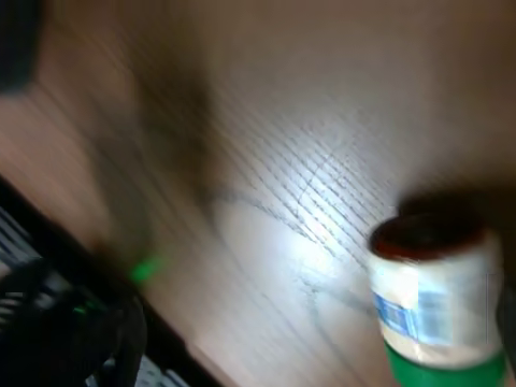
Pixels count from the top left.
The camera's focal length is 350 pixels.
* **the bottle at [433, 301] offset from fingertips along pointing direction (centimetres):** 5.2
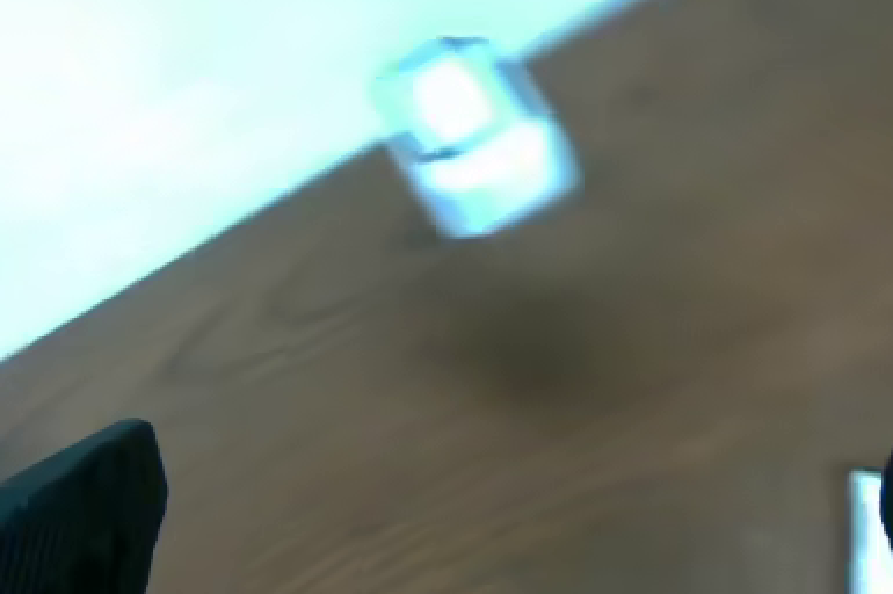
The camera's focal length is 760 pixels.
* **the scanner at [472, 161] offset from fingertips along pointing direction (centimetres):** 38.6
